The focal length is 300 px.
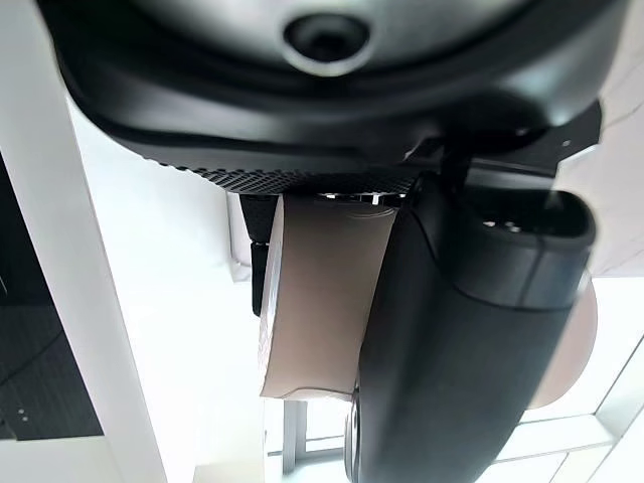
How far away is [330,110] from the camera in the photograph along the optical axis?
4.8cm

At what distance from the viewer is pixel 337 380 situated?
8.6 centimetres

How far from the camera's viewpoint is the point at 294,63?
0.044 meters

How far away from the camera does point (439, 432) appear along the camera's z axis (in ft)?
0.216

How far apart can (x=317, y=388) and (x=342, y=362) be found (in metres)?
0.011

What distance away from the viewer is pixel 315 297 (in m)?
0.084

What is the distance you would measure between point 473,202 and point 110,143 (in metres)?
0.239

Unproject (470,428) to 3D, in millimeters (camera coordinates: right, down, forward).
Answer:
(28, 37, 64)

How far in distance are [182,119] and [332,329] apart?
0.060 meters

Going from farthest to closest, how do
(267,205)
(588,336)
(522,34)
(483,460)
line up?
(267,205) → (588,336) → (483,460) → (522,34)

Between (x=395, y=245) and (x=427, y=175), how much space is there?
16 mm

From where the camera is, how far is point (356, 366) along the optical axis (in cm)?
8.5

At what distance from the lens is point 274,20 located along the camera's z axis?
3.9cm

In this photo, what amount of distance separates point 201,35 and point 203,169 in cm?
3.4

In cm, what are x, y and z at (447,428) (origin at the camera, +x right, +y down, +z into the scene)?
(2.4, 3.8, 6.5)

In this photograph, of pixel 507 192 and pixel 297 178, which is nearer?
pixel 507 192

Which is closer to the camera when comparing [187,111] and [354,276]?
[187,111]

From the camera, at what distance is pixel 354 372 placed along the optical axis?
8.5 centimetres

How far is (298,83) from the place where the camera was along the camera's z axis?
0.151 feet

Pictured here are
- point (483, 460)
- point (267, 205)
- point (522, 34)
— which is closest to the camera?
point (522, 34)

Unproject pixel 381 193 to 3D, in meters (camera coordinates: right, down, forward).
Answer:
(0.015, -0.020, 0.104)

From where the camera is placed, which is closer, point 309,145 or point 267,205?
point 309,145

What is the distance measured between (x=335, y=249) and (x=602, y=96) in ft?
3.177
